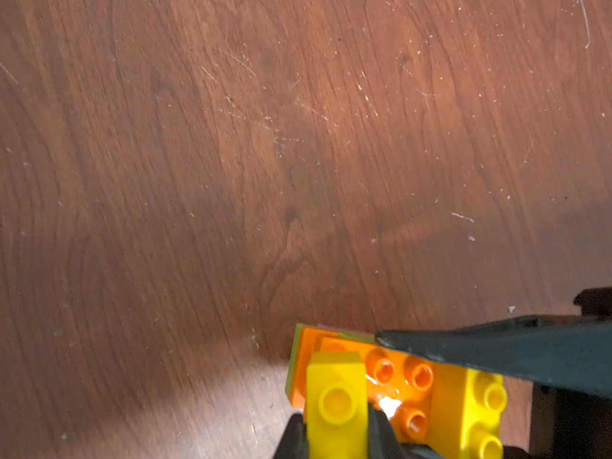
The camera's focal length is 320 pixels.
<question>Please tell me the depth of the surface at <409, 12> as seen from the camera.</question>
<answer>approx. 22.3 cm</answer>
<question>Is the surface at <347, 51> more than 10 cm from where the picture was taken?</question>
<answer>yes</answer>
<question>Which object lies further away from the lens, the surface at <511, 128> or the surface at <66, 116>?</question>
<answer>the surface at <511, 128></answer>
<question>the surface at <30, 446> or the surface at <586, 365> nearer to camera</question>
<answer>the surface at <586, 365></answer>
<question>From the camera, how far is the surface at <109, 213>?</question>
<answer>approx. 16.7 cm</answer>
<question>Distance of the surface at <30, 446> relative to the surface at <66, 116>?</question>
<answer>approx. 14.0 cm</answer>
<question>Tell me the distance between the surface at <347, 51> and the surface at <109, 213>.</question>
<answer>approx. 16.2 cm</answer>
